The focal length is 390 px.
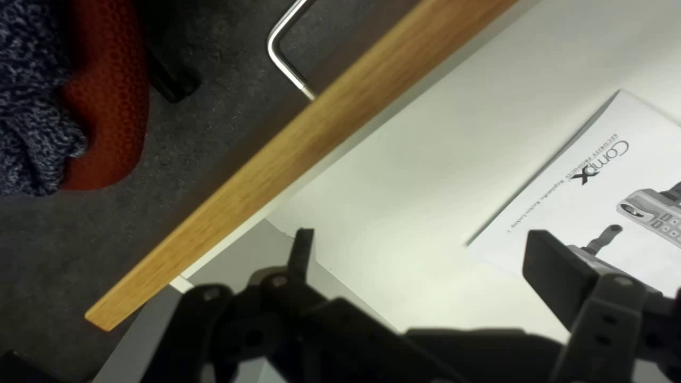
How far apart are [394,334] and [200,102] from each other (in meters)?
1.110

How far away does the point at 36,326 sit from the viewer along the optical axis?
191.8 centimetres

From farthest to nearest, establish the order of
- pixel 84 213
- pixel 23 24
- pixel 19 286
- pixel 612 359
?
pixel 19 286 > pixel 84 213 > pixel 23 24 > pixel 612 359

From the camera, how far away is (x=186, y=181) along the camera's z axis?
4.106 feet

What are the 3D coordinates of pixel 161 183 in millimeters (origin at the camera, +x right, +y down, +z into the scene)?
(-588, -27, 1273)

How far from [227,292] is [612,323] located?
96mm

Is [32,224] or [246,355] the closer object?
[246,355]

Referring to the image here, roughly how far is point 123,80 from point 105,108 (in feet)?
0.177

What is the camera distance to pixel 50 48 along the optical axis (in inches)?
19.51

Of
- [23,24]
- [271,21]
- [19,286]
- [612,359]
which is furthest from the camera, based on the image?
[19,286]

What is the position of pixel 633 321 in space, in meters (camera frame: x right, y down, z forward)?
(0.067, 0.030, 0.090)

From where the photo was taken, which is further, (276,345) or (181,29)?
(181,29)

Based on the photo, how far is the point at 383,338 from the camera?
8.6 cm

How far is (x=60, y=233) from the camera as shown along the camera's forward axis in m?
1.485

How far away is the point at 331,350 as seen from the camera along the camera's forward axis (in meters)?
0.086

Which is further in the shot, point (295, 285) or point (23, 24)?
point (23, 24)

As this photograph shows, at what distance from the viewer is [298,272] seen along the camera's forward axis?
0.124 meters

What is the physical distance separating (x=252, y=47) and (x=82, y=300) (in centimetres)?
145.0

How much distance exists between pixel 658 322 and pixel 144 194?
4.637 ft

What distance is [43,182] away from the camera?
65.1 cm

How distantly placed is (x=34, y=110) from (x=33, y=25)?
0.141 meters

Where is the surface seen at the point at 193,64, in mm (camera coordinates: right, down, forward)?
(-389, -336, 1025)

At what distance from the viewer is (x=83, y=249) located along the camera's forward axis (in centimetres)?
151.8
